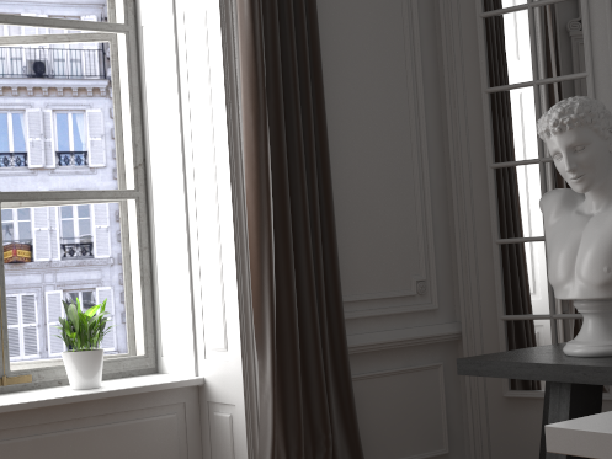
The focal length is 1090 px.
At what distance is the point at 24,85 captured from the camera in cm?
744

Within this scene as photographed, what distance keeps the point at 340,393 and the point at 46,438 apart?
1162 mm

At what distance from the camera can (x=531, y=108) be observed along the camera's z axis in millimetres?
4645

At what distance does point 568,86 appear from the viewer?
4.54m

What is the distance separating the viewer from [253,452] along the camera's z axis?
4.27 meters

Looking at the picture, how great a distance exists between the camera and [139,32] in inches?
191

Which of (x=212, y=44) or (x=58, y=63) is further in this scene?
(x=58, y=63)

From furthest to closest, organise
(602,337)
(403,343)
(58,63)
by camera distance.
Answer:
(58,63) > (403,343) > (602,337)

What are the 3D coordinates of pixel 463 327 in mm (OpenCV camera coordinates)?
(703, 439, 4844)

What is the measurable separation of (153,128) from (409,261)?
1269mm

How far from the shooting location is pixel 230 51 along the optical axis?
14.2ft

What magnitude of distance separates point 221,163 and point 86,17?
3708 mm

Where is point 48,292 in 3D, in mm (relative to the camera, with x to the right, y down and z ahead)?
(-1748, 426, 7437)

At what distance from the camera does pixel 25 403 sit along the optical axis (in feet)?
13.4

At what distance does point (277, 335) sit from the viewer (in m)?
4.25

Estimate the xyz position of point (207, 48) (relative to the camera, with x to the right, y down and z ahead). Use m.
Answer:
(-0.40, -0.73, 4.40)

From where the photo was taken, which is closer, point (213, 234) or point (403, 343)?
point (213, 234)

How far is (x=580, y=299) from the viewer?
12.4ft

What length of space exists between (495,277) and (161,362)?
4.95 ft

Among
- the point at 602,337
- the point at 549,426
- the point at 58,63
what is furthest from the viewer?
the point at 58,63

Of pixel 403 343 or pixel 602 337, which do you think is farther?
pixel 403 343

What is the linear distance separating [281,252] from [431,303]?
938 mm

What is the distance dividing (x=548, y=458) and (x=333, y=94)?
177 centimetres
